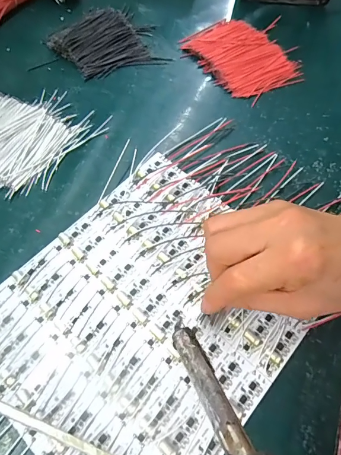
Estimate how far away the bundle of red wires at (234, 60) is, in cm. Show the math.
Opposite edges: (196, 58), (279, 17)
True span ≈ 11.3 cm
Span in pixels = √((279 - 196)² + (58 - 17)²) = 93 px
Focal length ≈ 340 px
Distance = focal length × true span / span in pixels = 340 × 11.3 / 93 = 41.3 cm
